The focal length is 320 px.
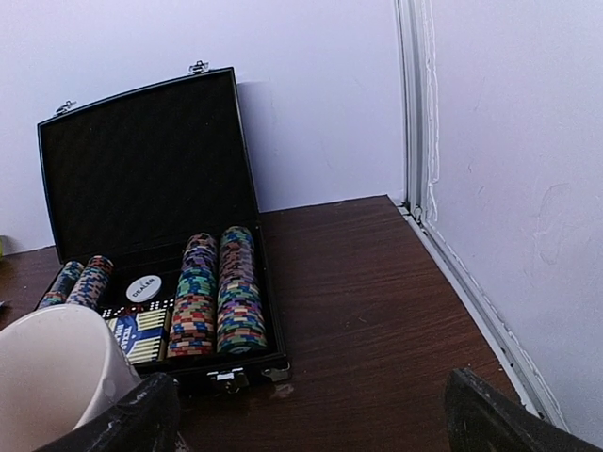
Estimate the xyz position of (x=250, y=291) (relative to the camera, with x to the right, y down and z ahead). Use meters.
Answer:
(-0.048, 0.058, 0.267)

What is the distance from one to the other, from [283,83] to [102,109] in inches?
9.92

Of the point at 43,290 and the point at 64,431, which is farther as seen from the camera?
the point at 43,290

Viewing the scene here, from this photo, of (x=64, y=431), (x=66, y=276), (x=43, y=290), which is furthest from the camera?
(x=43, y=290)

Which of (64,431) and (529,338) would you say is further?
(529,338)

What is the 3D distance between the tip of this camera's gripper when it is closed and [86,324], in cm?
10.2

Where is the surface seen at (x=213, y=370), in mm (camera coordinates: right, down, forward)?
(-66, 105, 206)

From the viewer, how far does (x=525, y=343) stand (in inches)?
9.82

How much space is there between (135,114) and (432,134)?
40.3 centimetres

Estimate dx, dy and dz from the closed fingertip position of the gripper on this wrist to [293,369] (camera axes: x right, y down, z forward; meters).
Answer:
(-0.012, 0.062, 0.145)

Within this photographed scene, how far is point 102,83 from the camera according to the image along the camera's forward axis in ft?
1.269

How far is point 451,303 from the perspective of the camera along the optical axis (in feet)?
0.901

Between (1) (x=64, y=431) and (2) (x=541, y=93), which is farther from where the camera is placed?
(2) (x=541, y=93)

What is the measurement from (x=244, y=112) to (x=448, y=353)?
15.36 inches

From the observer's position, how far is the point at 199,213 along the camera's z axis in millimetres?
385

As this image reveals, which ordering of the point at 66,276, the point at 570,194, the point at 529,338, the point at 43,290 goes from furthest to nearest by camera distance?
the point at 43,290 > the point at 66,276 > the point at 529,338 > the point at 570,194

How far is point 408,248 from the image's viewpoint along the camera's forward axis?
36.6 centimetres

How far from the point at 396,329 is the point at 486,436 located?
0.655 ft

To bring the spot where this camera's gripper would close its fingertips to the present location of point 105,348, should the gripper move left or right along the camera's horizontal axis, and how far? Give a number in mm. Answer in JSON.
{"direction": "left", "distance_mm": 82}

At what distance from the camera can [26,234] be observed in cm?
48.3

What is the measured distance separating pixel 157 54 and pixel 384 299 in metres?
0.434

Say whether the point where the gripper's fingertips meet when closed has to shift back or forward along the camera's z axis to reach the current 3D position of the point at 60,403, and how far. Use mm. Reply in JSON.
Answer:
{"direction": "forward", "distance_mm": 25}

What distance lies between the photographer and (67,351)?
0.393ft

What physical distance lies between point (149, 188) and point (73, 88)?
9.40 inches

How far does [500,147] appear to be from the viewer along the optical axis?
26.8 centimetres

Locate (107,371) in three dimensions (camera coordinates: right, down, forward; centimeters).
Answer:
(-6.7, 5.0, 8.5)

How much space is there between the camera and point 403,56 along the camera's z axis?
0.399 metres
